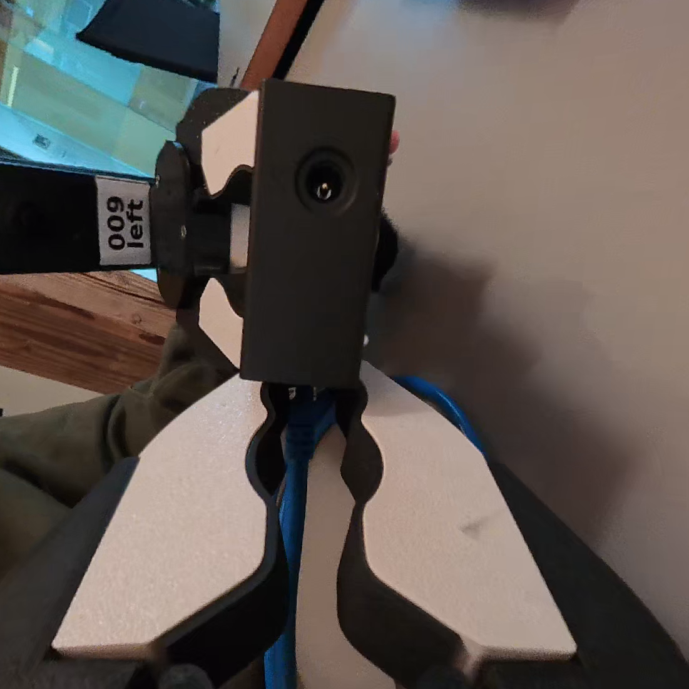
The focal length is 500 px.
**Question:** farther from camera: the spot at pixel x=312, y=500 or the spot at pixel x=20, y=209?
**Answer:** spot at pixel x=312, y=500

**Question:** How much distance separates the camera from the spot at pixel x=375, y=44? Report lengths in cm. No need to be exact. Number only.
**Answer:** 45

**Question:** Identify whichever of the spot at pixel x=482, y=401 and the spot at pixel x=444, y=2 lies farther from the camera.
**Answer:** spot at pixel x=444, y=2

**Question:** Of the spot at pixel x=539, y=147 and the spot at pixel x=148, y=556, which is a longer way from the camera?
**Answer:** spot at pixel x=539, y=147

**Question:** Report the point-to-point distance between the spot at pixel x=444, y=2 and the spot at pixel x=482, y=401. Report lengths in cm. No need to be exact. Number only.
**Answer:** 29

